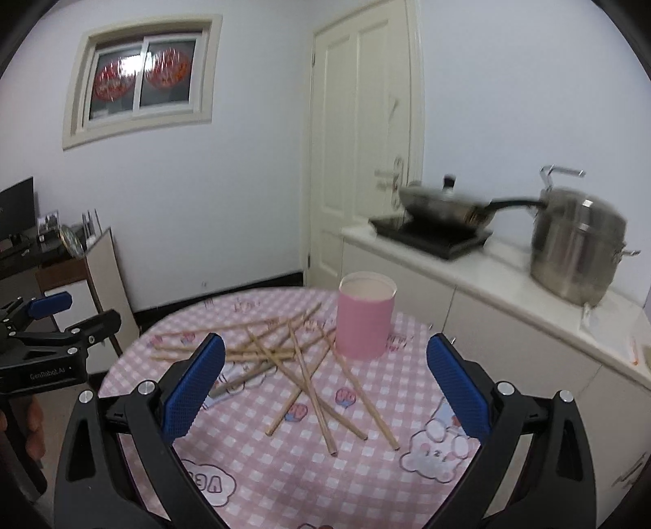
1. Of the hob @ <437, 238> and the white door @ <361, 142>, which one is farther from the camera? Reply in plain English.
My answer is the white door.
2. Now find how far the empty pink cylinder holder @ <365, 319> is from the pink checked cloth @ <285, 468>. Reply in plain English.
About 0.210 metres, straight-line.
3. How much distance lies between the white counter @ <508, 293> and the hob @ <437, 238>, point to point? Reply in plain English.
They're about 0.247 metres apart.
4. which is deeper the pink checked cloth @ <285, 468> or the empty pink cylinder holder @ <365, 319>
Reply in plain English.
The empty pink cylinder holder lies farther out.
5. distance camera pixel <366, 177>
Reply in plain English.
1.277 metres, roughly.
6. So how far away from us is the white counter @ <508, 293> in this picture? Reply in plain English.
0.411 metres, roughly.
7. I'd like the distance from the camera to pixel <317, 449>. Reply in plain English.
0.219 metres or so.
